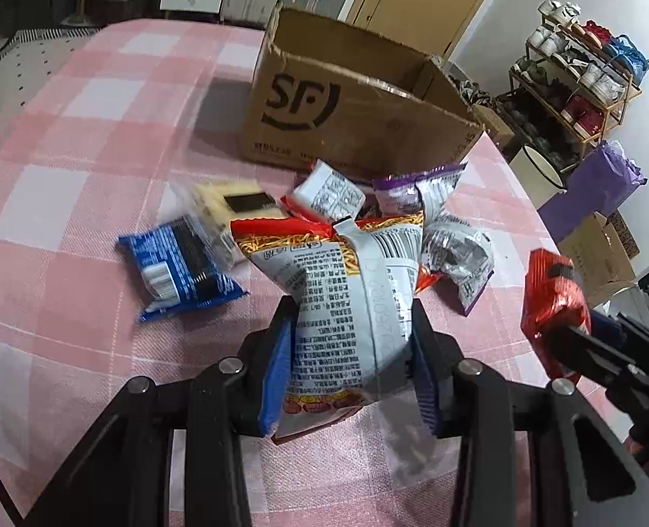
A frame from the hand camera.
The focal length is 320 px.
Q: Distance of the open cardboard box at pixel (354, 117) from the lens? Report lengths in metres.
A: Relative to the camera, the open cardboard box at pixel (354, 117) sits at a depth of 0.290 metres.
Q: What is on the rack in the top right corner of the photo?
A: Shoes
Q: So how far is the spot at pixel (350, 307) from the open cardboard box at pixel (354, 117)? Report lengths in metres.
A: The Euclidean distance from the spot at pixel (350, 307) to the open cardboard box at pixel (354, 117) measures 0.244 metres.
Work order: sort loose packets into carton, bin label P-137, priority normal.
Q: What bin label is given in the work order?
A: P-137
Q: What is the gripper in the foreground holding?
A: A shiny snack-style packet
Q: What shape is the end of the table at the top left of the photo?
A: Rounded
